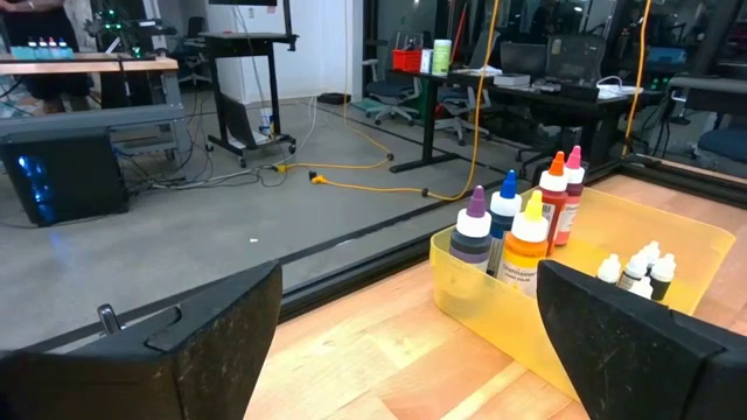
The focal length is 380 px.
To bring the tool in line with the yellow bin at pixel (465, 281), nudge it right.
The vertical component of the yellow bin at pixel (465, 281)'s offset from the gripper axis, in the wrist image, is 103 mm down.
The yellow bin at pixel (465, 281) has a depth from the camera of 311 mm.
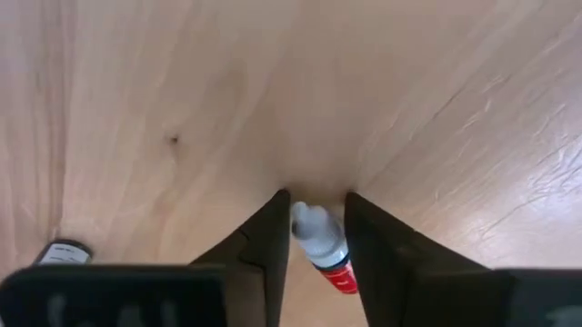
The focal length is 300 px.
The vertical component of the tiny food coloring bottle at pixel (320, 244)'s offset from the gripper axis, in the wrist image, is 3 mm down.
The tiny food coloring bottle at pixel (320, 244) has a depth from the camera of 98 mm.
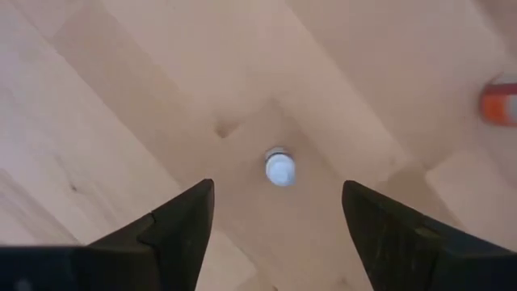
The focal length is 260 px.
The white-capped bottle at pixel (279, 169) has a depth from the camera of 153 mm.
